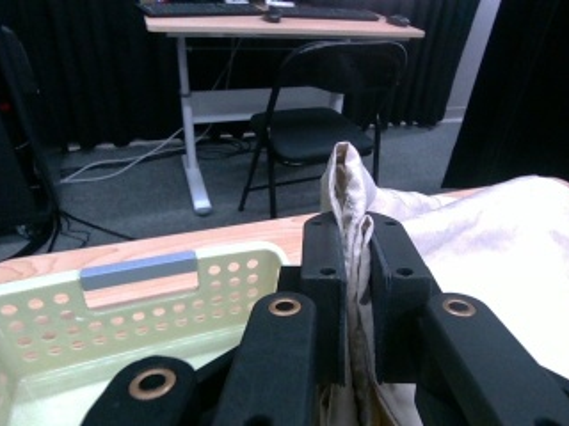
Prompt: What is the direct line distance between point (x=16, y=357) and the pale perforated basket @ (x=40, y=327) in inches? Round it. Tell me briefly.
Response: Taking depth into account, point (x=16, y=357) and the pale perforated basket @ (x=40, y=327) are 1 inch apart.

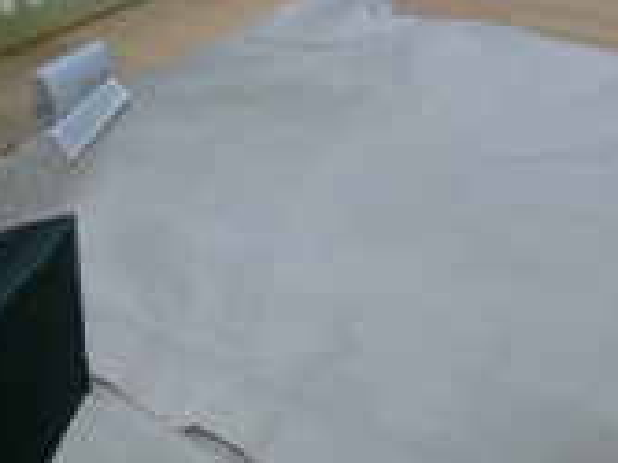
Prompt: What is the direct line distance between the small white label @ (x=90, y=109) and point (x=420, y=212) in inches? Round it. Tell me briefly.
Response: Taking depth into account, the small white label @ (x=90, y=109) and point (x=420, y=212) are 4 inches apart.

